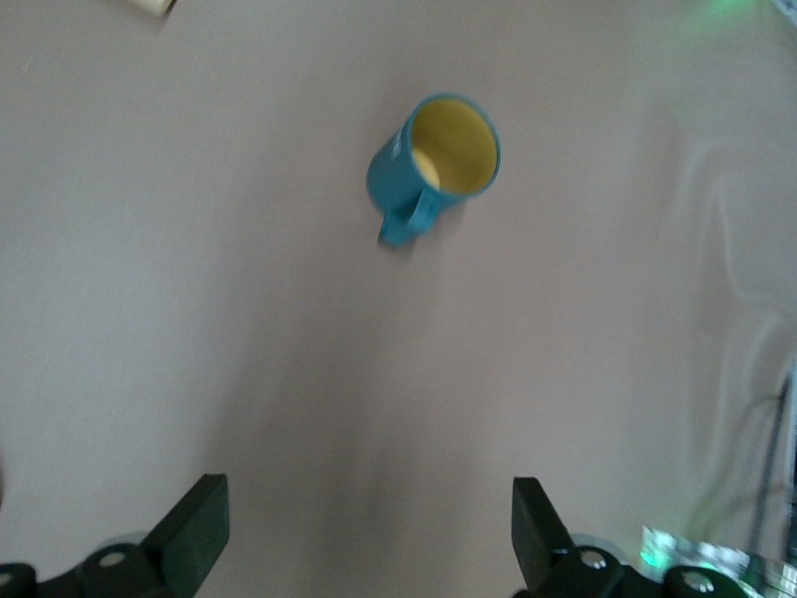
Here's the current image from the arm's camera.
### Sideways move to line up with the cup near (441, 158), please. Reply in plain English.
Estimate: 5 centimetres right.

